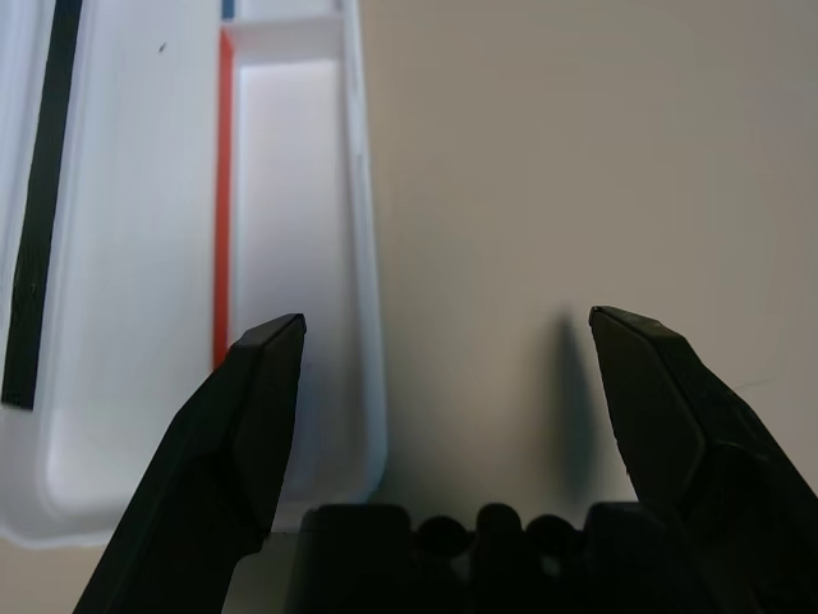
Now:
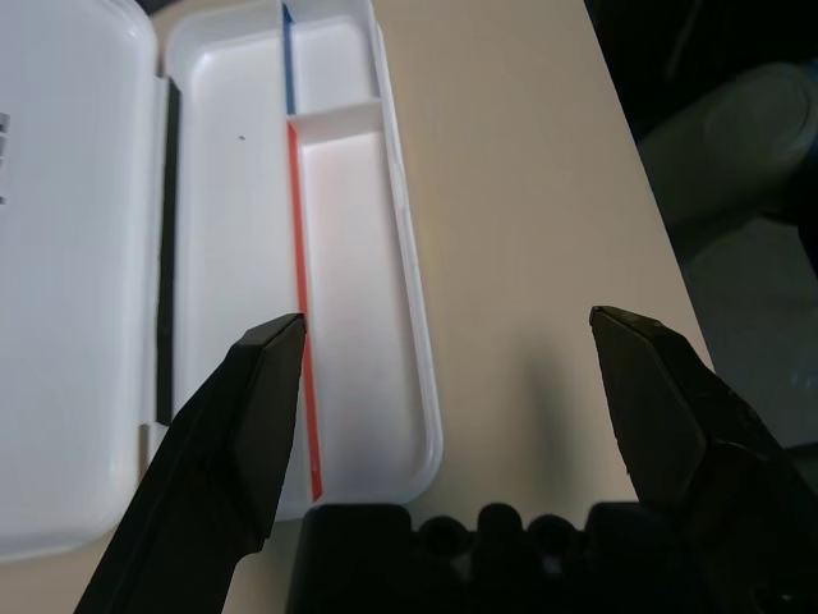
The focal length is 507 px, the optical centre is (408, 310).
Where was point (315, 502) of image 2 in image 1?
hidden
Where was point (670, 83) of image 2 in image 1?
out of view
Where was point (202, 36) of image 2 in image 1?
out of view
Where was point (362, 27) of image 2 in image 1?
out of view
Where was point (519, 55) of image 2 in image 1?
out of view
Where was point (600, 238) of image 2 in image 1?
out of view
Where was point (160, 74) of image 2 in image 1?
out of view
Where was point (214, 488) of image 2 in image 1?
on the gripper
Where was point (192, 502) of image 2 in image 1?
on the gripper
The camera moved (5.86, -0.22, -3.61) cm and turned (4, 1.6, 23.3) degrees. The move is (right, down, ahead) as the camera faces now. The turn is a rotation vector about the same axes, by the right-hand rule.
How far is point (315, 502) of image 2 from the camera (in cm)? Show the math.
Match in image 1: hidden, so can't triangulate
Depth by eye ≈ 14.8 cm
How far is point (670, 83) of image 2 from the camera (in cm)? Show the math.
Match in image 1: out of view, so can't triangulate
Depth by eye ≈ 82.4 cm
